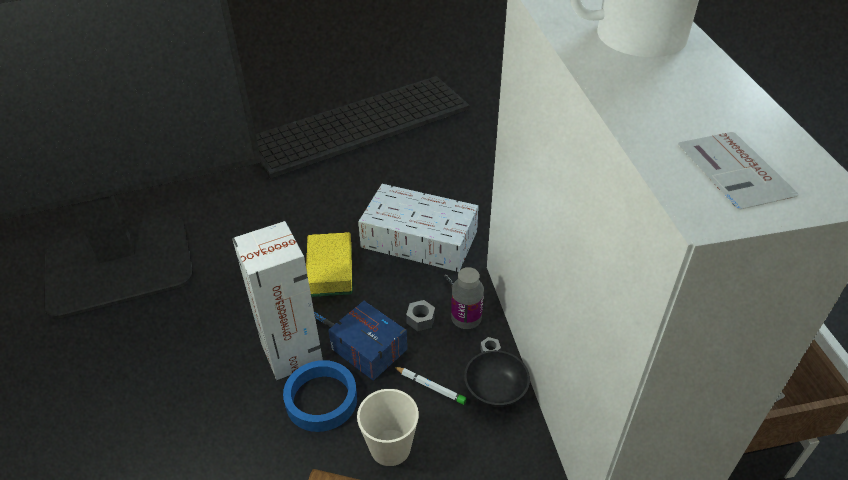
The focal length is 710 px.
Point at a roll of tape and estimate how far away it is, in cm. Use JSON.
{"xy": [322, 419], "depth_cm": 90.5}
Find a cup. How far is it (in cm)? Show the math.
Position in the image: (388, 423)
Opposite edges: (377, 391), (406, 458)
Apparent size = sqrt((406 - 377)**2 + (458 - 391)**2) = 73 px
Physical size ~ 8.8 cm
Distance = focal length * physical size / apparent size = 710 * 8.8 / 73 = 85.6 cm
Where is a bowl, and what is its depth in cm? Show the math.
Position in the image: (497, 378)
Opposite edges: (464, 378), (529, 378)
Apparent size = 529 - 464 = 65 px
Physical size ~ 8.7 cm
Distance = focal length * physical size / apparent size = 710 * 8.7 / 65 = 95.0 cm
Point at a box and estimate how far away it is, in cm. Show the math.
Position in the image: (419, 227)
Opposite edges: (364, 212), (472, 239)
Apparent size = sqrt((472 - 364)**2 + (239 - 212)**2) = 111 px
Physical size ~ 17.8 cm
Distance = focal length * physical size / apparent size = 710 * 17.8 / 111 = 113.9 cm
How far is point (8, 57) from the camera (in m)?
0.86
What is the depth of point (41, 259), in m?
1.15
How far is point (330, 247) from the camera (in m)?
1.11
